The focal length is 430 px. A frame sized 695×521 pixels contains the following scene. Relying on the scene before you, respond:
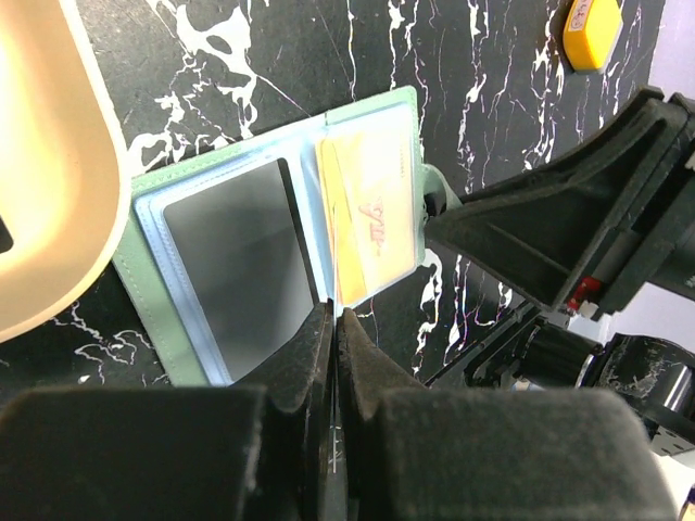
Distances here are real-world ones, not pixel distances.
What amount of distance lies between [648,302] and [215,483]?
72.1 cm

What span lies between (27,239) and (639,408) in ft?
1.271

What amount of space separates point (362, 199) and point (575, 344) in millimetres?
288

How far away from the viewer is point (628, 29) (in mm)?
382

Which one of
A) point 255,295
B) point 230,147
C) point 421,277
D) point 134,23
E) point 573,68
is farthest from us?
point 573,68

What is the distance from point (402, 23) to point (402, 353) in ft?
0.642

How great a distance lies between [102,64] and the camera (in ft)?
0.424

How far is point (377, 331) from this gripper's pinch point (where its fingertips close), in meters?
0.118

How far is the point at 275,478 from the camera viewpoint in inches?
1.93

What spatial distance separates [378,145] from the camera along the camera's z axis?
20.8 centimetres

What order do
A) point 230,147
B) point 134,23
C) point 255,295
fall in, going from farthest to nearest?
point 255,295, point 230,147, point 134,23

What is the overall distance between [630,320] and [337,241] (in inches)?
23.68

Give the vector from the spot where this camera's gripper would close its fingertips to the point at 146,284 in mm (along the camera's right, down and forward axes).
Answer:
(-69, -11, 5)

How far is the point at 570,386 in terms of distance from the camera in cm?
37.2

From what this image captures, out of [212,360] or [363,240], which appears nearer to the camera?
[212,360]

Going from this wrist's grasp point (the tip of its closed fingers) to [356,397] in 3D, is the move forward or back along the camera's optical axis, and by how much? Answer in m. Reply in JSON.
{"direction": "back", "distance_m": 0.076}

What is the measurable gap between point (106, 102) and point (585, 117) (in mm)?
402

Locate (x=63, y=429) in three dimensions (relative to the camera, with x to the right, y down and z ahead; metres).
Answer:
(-0.021, 0.013, 0.032)

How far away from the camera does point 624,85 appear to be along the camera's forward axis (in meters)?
0.414

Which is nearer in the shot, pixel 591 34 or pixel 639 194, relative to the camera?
pixel 639 194

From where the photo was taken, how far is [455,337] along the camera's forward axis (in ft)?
1.091

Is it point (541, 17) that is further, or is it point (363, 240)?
point (541, 17)

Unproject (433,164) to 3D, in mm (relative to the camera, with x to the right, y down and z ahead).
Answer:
(55, -58, 250)

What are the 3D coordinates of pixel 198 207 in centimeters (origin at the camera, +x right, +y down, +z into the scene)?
(-5.3, -2.1, 16.0)

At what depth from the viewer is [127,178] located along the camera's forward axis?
103 millimetres

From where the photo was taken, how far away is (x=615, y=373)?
343 mm

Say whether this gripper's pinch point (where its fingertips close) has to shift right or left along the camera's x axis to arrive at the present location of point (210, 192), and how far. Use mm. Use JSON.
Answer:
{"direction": "left", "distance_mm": 47}
